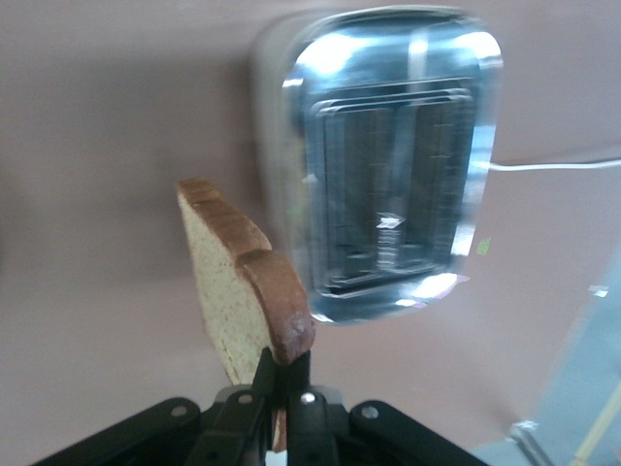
- Which sits further from the lens, point column 238, row 47 or point column 415, row 415?
- point column 415, row 415
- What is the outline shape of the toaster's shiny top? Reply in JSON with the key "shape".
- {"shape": "rounded rectangle"}
- Which of point column 450, row 382 or point column 389, row 187 is the shorter distance from the camera?
- point column 389, row 187
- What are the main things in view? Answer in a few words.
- A toaster, a slice of bread, a white cord and a black gripper
- Depth estimate for the bread at pixel column 238, row 282, please.
- 16.1 cm
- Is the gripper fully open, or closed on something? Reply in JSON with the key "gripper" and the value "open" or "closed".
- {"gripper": "closed"}
